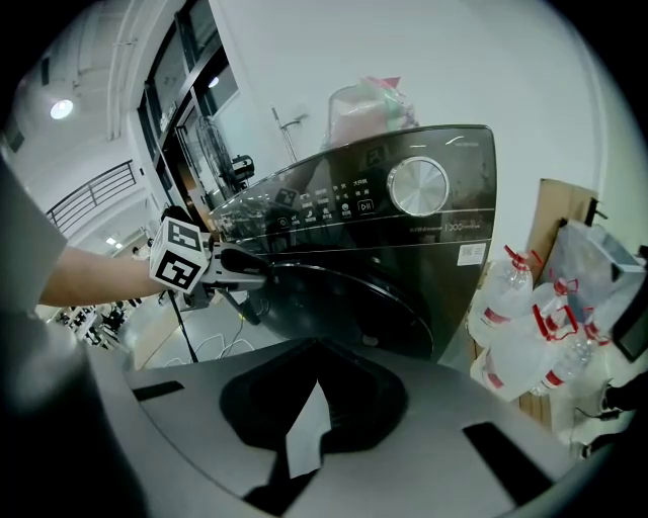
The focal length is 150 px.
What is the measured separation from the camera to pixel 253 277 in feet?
0.872

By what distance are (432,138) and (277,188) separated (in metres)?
0.211

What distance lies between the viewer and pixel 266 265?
1.021 feet

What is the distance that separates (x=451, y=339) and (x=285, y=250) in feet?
1.351

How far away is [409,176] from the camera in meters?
0.132

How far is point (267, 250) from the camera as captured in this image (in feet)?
1.039

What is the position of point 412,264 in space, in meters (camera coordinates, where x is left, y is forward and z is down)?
(-0.133, 0.202, 0.002)

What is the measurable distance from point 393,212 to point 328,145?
0.141 metres

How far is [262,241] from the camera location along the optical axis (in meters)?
0.308

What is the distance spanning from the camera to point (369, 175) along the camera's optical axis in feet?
0.519

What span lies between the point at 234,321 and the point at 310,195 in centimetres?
138.4

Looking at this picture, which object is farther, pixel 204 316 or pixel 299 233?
pixel 204 316

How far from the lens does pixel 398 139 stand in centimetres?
12.5

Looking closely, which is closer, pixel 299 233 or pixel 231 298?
pixel 299 233

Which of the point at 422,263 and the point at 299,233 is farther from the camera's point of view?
the point at 299,233

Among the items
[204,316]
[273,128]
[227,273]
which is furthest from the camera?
[204,316]

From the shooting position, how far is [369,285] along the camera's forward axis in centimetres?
22.3

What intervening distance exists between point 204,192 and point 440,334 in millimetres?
2833

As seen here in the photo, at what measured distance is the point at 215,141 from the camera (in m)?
1.256

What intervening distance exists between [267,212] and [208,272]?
0.467 ft

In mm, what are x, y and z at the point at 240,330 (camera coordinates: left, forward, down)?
(648, 1093, 545)

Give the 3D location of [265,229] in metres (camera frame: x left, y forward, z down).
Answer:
(0.106, 0.280, -0.065)

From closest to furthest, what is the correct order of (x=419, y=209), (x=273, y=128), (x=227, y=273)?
(x=419, y=209) → (x=227, y=273) → (x=273, y=128)
